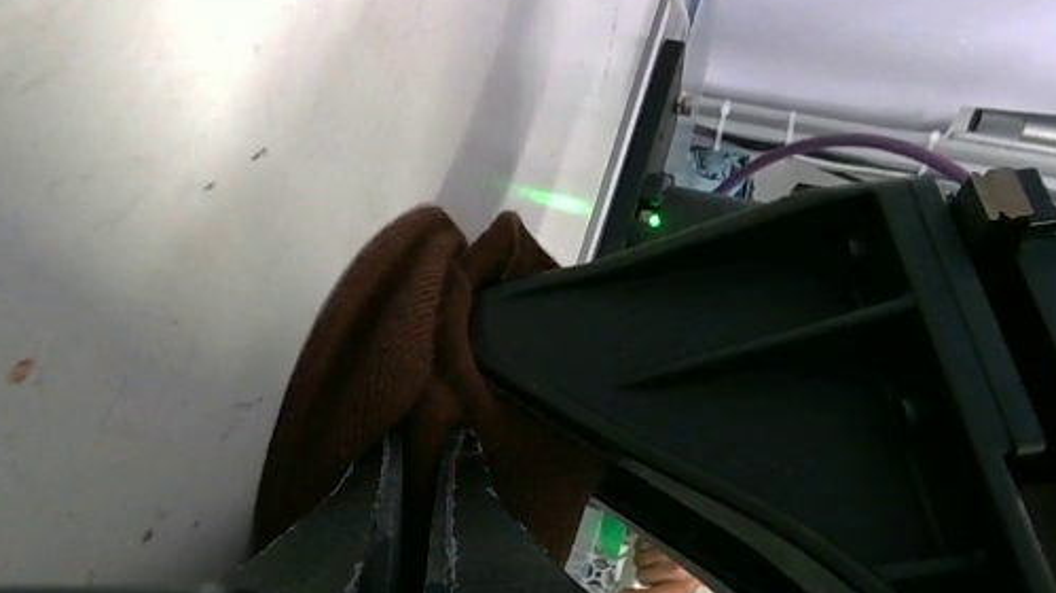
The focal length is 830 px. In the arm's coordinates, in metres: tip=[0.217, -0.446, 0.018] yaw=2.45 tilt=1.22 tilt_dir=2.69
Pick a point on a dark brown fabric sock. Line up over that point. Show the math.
Dark brown fabric sock: pixel (388, 361)
Spot straight below the gripper: (429, 444)
Offset right in the picture: about -0.006 m
Offset up in the picture: about 0.023 m
Picture right, in the arm's axes = (cos(yaw), sin(yaw)) = (cos(2.45), sin(2.45)) = (-0.770, 0.638)
Picture up, in the arm's axes = (-sin(yaw), cos(yaw)) = (-0.638, -0.770)
Move = offset right * picture right + offset up * picture up = -0.006 * (-0.770, 0.638) + 0.023 * (-0.638, -0.770) = (-0.010, -0.022) m
New position = tip + move = (0.217, -0.446) + (-0.010, -0.022) = (0.207, -0.468) m
Distance to move = sqrt((-0.010)^2 + (-0.022)^2) = 0.024 m
Lined up already (within 0.02 m)? 0.024 >= 0.02, so no
